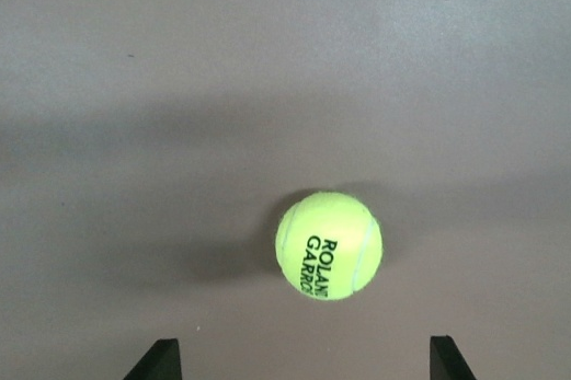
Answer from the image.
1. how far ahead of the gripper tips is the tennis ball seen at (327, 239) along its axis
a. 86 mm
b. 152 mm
a. 86 mm
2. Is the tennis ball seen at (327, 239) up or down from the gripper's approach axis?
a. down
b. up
b. up
